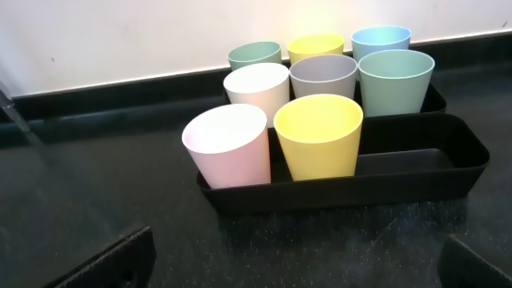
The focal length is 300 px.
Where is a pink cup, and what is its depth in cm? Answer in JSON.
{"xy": [225, 134], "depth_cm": 31.2}
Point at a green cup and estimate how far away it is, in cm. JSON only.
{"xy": [396, 69], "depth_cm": 36.9}
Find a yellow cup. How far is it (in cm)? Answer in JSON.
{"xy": [317, 121], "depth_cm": 31.6}
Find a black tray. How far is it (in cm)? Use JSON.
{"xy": [423, 155], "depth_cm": 33.0}
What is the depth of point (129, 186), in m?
0.369
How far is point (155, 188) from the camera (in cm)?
35.8
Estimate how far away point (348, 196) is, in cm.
28.1
